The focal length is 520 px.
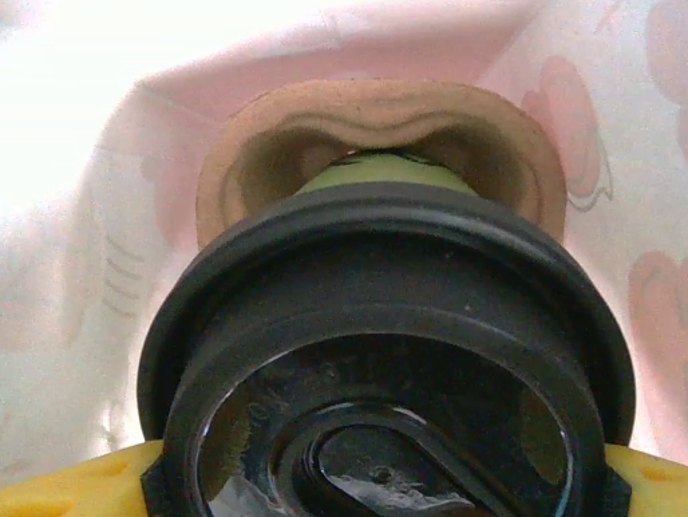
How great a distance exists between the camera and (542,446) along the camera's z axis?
0.246ft

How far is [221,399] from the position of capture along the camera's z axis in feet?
0.237

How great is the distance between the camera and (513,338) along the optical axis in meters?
0.066

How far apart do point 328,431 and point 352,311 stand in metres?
0.023

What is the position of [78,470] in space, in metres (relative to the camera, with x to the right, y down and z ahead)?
(-0.040, 0.032, 0.079)

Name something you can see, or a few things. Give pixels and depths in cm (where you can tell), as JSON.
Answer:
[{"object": "takeout coffee", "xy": [387, 413], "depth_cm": 7.3}, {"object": "brown pulp carrier", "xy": [249, 160]}]

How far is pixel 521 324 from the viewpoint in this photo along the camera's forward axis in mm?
69

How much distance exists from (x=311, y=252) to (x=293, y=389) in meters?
0.020

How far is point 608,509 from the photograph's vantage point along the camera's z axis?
76 mm

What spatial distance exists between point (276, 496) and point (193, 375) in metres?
0.025

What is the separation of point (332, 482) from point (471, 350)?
1.38 inches

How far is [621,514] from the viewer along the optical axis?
72 mm

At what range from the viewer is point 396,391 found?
73 mm

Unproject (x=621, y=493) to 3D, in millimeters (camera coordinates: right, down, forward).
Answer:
(40, 34, 72)

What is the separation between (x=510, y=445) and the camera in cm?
7.6
